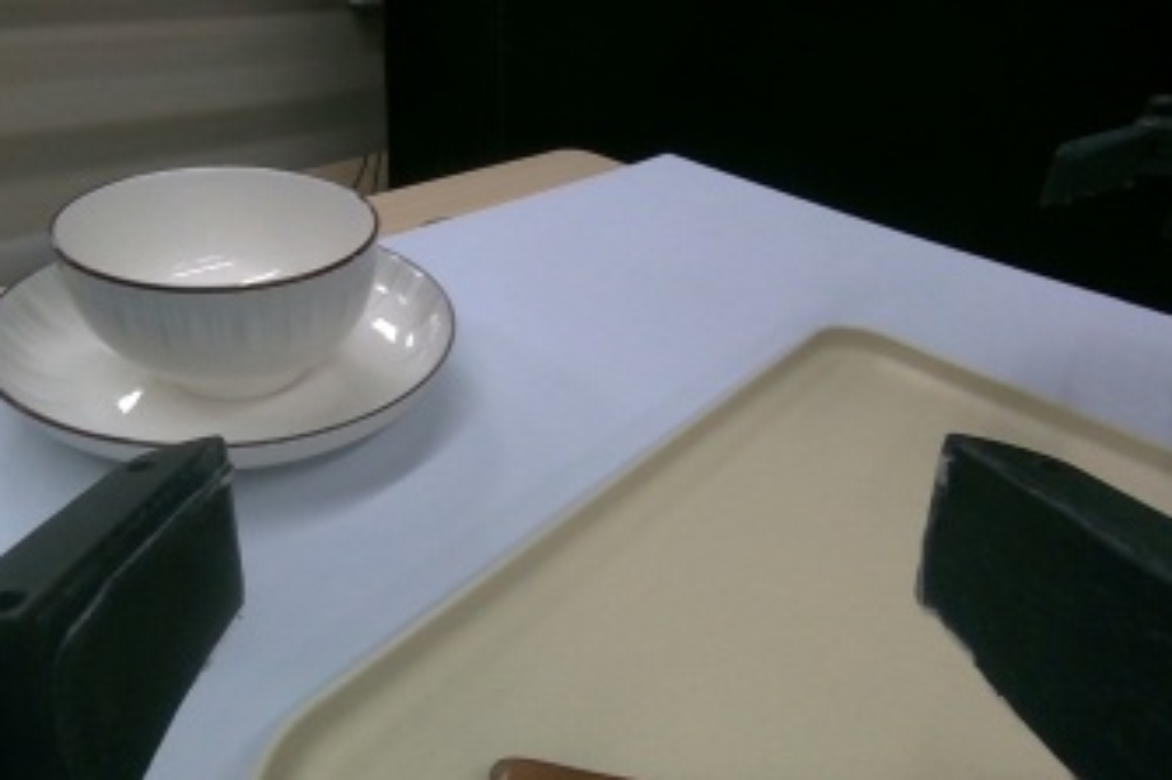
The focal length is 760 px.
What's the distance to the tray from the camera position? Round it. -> About 9 inches
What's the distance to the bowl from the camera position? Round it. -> About 13 inches
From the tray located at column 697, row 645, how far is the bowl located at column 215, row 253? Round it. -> About 10 inches
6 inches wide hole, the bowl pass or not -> Yes
